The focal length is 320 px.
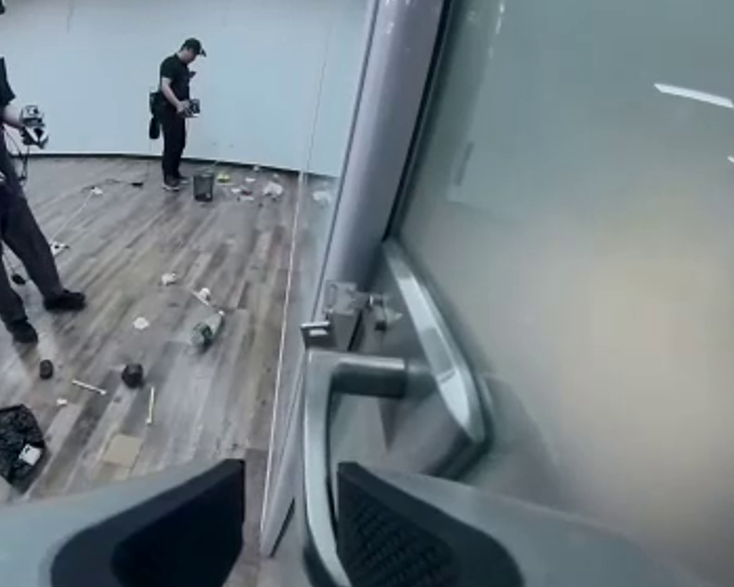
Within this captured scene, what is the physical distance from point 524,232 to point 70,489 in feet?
4.452

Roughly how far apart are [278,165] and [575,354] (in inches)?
181.26

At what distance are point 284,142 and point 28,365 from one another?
3921mm

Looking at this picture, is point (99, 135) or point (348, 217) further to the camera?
point (99, 135)

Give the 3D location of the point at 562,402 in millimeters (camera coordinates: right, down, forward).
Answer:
(63, 33, 93)

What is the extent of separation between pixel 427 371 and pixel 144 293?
1.909 meters

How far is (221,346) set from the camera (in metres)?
1.422

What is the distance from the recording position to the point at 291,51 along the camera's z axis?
3.368 meters

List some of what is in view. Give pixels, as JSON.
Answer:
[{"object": "handle", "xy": [318, 451]}]

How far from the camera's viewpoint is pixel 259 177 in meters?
3.800

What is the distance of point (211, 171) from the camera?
139.03 inches

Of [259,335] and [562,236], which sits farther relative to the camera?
[259,335]

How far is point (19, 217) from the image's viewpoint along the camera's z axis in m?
0.957

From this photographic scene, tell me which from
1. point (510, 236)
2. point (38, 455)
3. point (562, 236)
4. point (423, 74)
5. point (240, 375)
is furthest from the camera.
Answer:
point (240, 375)

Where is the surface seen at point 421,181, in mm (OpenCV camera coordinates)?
(37, -72, 206)

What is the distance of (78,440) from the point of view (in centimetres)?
79.3

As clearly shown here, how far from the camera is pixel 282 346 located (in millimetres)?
1573

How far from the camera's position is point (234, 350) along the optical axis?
4.693 ft
